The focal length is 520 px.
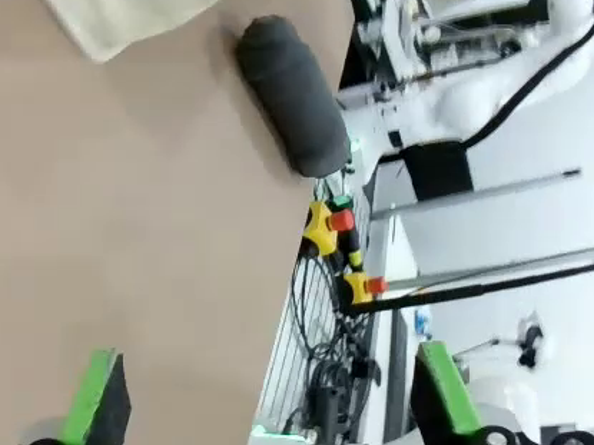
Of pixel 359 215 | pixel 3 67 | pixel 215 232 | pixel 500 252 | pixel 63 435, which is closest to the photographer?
pixel 63 435

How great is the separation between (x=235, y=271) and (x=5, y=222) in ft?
0.821

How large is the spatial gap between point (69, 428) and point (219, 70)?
46.5 cm

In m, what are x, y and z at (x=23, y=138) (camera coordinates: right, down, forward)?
(-0.165, -0.051, 0.281)

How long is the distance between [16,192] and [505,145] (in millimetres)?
3742

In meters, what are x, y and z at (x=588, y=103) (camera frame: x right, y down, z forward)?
(2.229, -0.886, 3.443)

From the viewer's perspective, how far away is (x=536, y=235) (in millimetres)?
3021

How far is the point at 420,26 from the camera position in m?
3.096

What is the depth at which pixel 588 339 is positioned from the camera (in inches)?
96.97

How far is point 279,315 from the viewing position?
548 millimetres

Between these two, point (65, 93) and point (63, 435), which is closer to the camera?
point (63, 435)

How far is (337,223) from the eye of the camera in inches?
37.88

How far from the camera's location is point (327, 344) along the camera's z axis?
1010 mm

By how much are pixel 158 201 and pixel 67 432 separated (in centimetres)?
30.7

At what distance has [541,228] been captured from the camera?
9.922 feet

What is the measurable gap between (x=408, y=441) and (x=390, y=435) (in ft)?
2.276

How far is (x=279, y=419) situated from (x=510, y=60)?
0.822 metres

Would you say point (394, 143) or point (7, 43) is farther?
point (394, 143)

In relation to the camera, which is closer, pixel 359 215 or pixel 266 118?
pixel 266 118

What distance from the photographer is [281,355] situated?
0.842 meters

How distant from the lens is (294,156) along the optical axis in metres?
0.630

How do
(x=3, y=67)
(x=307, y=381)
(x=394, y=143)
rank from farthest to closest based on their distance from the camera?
(x=394, y=143) → (x=307, y=381) → (x=3, y=67)

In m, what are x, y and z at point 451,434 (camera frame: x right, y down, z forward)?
(0.035, 0.048, 0.107)
